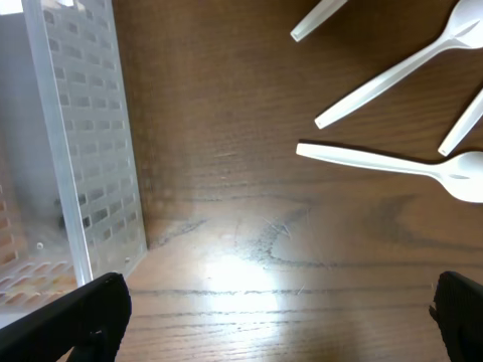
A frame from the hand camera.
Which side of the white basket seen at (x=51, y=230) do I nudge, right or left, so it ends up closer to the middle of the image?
Left.
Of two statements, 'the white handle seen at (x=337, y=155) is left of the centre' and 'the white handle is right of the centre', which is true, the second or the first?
The second.
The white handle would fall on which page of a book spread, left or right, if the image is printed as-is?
Right.
